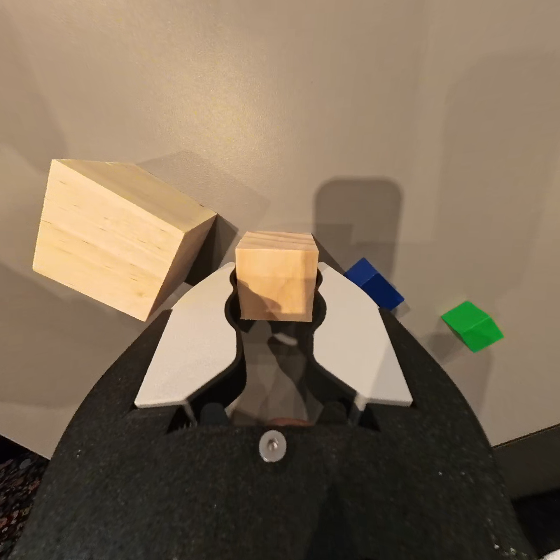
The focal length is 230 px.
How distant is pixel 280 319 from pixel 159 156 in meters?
0.110

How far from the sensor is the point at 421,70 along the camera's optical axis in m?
0.110

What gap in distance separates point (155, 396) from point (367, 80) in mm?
155

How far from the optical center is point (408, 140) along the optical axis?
0.122m

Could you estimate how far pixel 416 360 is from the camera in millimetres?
72

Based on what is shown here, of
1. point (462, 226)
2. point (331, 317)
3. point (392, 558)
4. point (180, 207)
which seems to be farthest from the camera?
point (462, 226)

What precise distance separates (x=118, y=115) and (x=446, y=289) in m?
0.216

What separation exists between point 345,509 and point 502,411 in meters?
0.248

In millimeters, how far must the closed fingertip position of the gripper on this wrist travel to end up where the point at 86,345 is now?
162

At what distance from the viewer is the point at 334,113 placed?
118 mm

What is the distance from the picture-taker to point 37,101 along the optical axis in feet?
0.387

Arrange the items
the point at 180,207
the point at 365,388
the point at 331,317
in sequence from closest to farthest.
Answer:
the point at 365,388, the point at 331,317, the point at 180,207

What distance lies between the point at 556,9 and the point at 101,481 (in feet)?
0.741

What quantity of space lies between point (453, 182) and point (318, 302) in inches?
4.16

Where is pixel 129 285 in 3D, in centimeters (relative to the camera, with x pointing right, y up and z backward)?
(-6.6, -0.2, -10.3)

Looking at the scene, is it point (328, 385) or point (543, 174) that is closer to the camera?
point (328, 385)

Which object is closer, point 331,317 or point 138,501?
point 138,501

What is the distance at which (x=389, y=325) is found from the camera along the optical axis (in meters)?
0.085

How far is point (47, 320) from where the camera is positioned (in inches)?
6.77

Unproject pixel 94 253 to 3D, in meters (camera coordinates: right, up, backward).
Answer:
(-0.077, 0.011, -0.097)

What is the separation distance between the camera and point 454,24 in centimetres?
10.4

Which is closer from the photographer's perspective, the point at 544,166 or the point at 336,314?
the point at 336,314

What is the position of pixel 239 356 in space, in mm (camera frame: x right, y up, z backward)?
(-13, -24, -74)

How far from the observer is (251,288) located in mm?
117

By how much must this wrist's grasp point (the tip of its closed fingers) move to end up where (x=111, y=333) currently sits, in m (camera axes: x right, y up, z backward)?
(-0.124, -0.048, -0.032)

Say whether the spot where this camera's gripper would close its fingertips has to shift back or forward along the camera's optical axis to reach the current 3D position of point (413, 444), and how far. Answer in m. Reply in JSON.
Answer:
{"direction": "back", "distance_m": 0.091}

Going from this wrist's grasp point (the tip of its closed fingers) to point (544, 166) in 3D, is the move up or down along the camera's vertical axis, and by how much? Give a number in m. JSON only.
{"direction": "up", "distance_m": 0.052}
